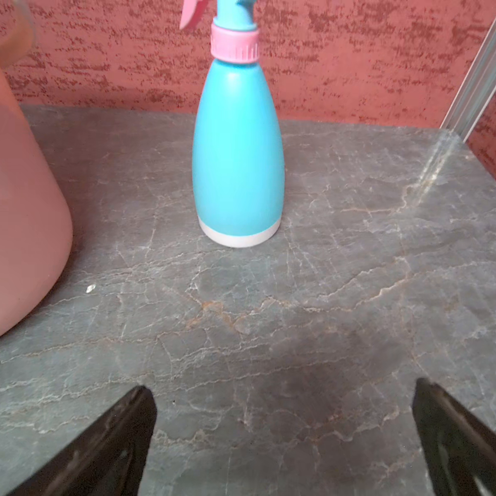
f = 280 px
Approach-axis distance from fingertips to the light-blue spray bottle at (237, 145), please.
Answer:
Around 14.2 centimetres to go.
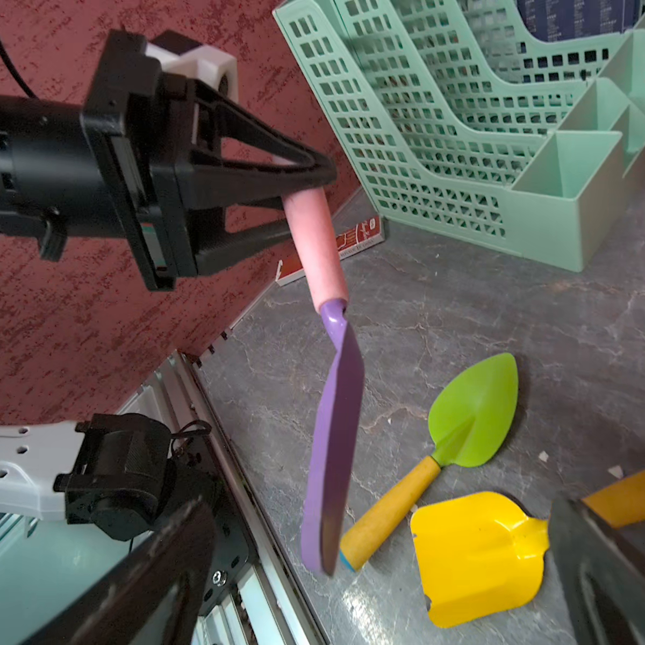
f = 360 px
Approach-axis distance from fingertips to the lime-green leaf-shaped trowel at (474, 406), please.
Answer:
Around 20.1 centimetres to go.
